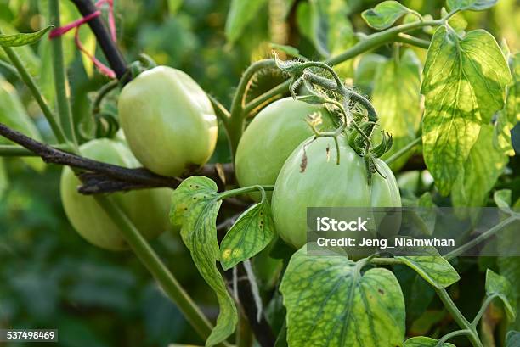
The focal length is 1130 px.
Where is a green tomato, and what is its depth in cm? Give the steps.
Position in the image: (326, 187)
Opposite edges: (272, 202), (389, 168)
Span in the image = sqrt((389 - 272)^2 + (202 - 168)^2) = 122 px
True span: about 5.3 cm
Distance from the camera = focal length * true span / span in the image = 1130 * 5.3 / 122 = 49.1 cm
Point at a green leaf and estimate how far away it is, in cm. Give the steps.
Position in the image: (459, 97)
Opposite edges: (440, 193), (474, 31)
Span in the image = sqrt((474 - 440)^2 + (193 - 31)^2) = 166 px
True span: about 7.8 cm
Distance from the camera = focal length * true span / span in the image = 1130 * 7.8 / 166 = 53.1 cm
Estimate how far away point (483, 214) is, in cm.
62.4
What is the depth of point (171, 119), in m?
0.587
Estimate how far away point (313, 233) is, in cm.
48.8
